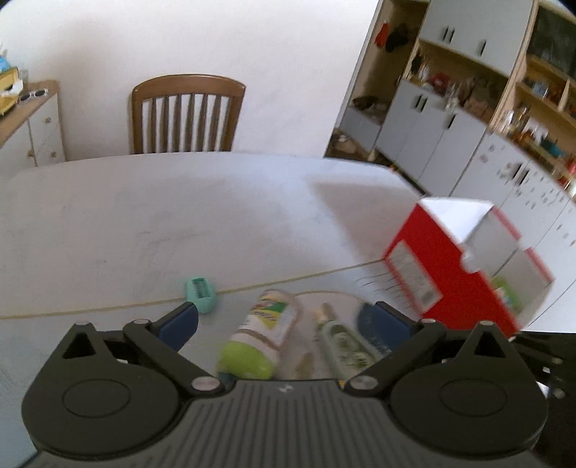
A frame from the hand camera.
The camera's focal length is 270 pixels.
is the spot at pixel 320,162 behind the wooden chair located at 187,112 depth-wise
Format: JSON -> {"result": false}
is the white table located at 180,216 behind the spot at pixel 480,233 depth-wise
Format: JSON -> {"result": false}
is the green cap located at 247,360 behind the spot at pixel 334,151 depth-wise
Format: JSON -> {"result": false}
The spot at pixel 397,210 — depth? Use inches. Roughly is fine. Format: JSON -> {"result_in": 20}
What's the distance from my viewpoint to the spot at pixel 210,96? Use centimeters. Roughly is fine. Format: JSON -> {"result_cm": 92}
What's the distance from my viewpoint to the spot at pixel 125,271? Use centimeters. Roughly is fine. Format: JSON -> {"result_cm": 25}
